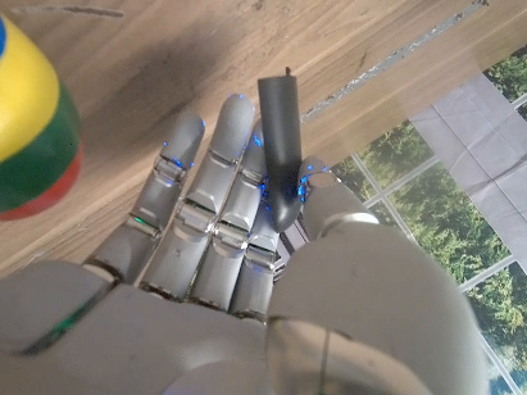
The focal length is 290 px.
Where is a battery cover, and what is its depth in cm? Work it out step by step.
Position in the image: (281, 128)
Edges: (264, 151), (300, 149)
Size in the image = sqrt((300 - 264)^2 + (151 - 149)^2) = 36 px
True size ≈ 1.6 cm
Distance = focal length * true size / size in the image = 290 * 1.6 / 36 = 12.9 cm
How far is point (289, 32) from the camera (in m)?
0.17
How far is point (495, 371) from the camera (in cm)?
46.4
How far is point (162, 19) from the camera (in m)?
0.13
